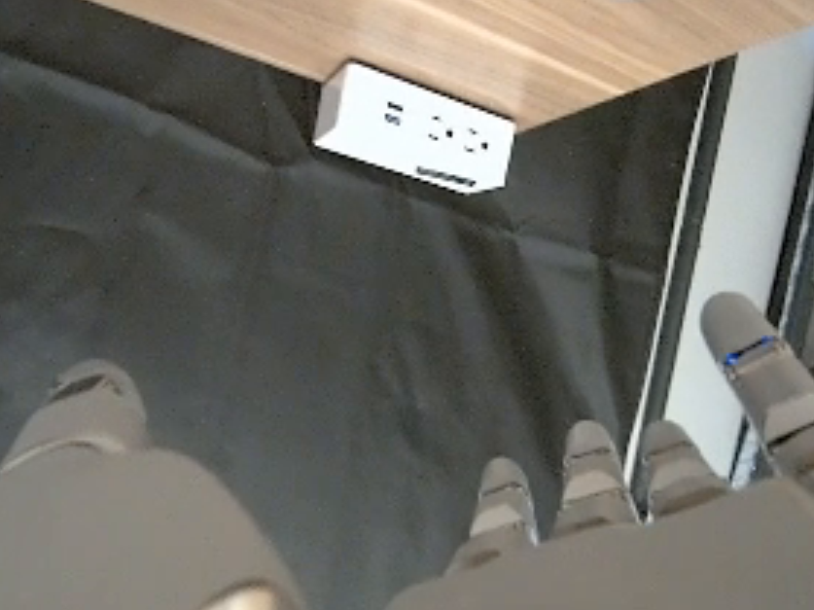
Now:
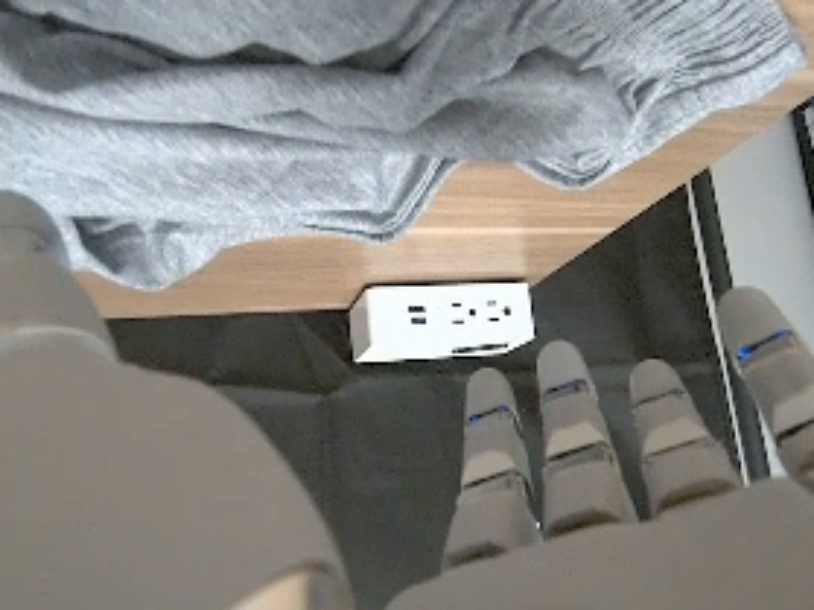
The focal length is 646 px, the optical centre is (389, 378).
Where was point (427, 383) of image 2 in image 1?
[380, 195]
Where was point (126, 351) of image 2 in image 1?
[63, 32]
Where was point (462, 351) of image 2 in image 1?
[426, 173]
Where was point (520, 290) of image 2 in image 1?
[506, 130]
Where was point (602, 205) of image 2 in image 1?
[621, 55]
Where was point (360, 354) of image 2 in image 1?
[321, 135]
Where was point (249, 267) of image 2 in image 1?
out of view
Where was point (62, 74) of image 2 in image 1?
out of view
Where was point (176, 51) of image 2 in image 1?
out of view
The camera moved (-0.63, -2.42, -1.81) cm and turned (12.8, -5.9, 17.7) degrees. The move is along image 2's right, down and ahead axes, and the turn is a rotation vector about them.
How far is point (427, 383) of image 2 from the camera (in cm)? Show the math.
Match in image 1: (380, 195)
Lens distortion: small, but non-square pixels can throw off triangulation
Depth: about 57.7 cm
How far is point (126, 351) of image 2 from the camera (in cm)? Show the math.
Match in image 1: (63, 32)
Lens distortion: small, but non-square pixels can throw off triangulation
Depth: about 52.9 cm
